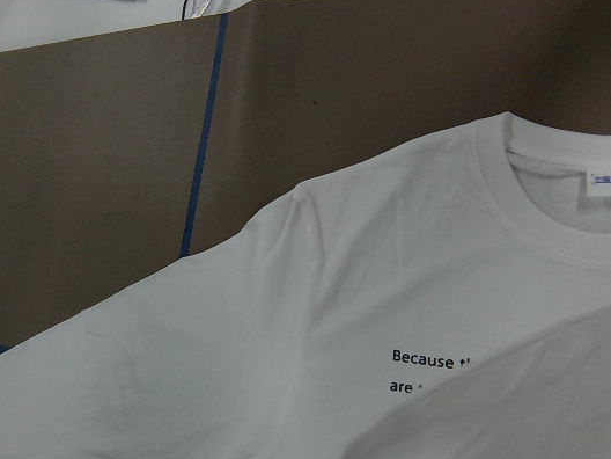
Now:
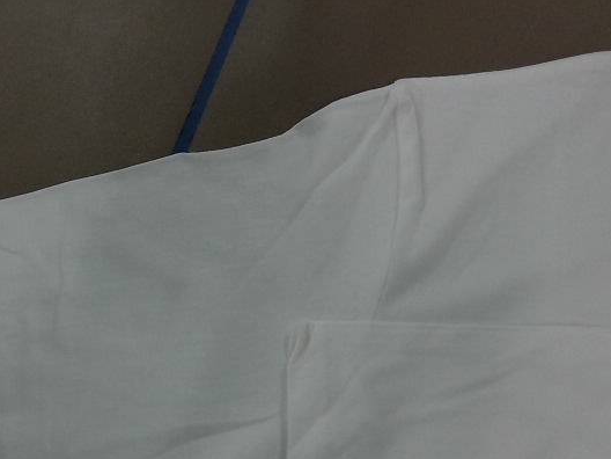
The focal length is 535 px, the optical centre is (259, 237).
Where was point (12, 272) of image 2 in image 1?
[107, 350]
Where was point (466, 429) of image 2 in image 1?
[361, 400]
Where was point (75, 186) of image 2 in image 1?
[130, 289]
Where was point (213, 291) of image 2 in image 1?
[215, 341]
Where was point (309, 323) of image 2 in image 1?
[269, 351]
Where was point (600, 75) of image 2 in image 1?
[420, 154]
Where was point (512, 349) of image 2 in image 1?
[382, 347]
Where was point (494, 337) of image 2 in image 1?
[372, 341]
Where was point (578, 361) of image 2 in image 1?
[420, 347]
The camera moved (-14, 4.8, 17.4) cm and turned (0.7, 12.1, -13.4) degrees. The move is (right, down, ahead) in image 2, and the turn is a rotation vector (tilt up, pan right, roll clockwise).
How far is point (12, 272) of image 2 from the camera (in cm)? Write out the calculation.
Same point in image 1: (107, 350)
Lens distortion: small
Corrected for the turn = (107, 350) rotated by (-0.7, -12.1, 13.4) degrees = (-51, 312)
Parallax in x = -51 − 12 = -63 px
Pixels from centre = -51 − 259 = -310 px
Depth = (focal length × move right − pixels from centre × move ahead) ÷ parallax = (535 × (-14) − (-310) × 17.4) ÷ (-63) = (-7490 − (-5394)) ÷ (-63) = -2096 ÷ (-63) = 33.3 cm
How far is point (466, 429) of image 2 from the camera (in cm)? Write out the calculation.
Same point in image 1: (361, 400)
Lens distortion: small
Corrected for the turn = (361, 400) rotated by (-0.7, -12.1, 13.4) degrees = (207, 411)
Parallax in x = 207 − 466 = -259 px
Pixels from centre = 207 − 259 = -52 px
Depth = (focal length × move right − pixels from centre × move ahead) ÷ parallax = (535 × (-14) − (-52) × 17.4) ÷ (-259) = (-7490 − (-904.8)) ÷ (-259) = -6585.2 ÷ (-259) = 25.4 cm
